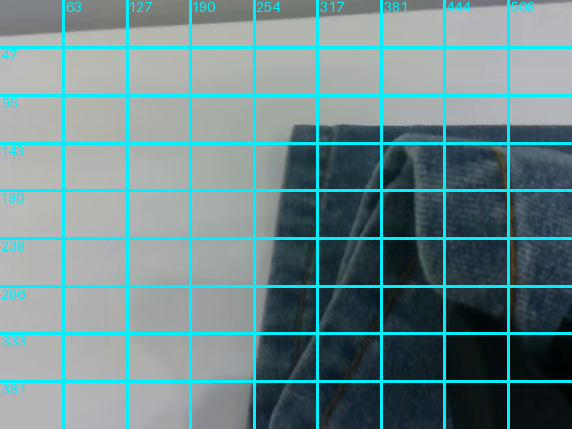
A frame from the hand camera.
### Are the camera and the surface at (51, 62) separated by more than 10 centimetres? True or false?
true

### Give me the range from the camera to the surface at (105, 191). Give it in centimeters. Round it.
~26 centimetres

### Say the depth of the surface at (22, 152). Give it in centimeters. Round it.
~27 centimetres

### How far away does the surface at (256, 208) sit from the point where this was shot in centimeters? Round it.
~24 centimetres

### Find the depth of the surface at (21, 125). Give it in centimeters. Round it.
~28 centimetres

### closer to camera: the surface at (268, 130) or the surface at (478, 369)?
the surface at (478, 369)

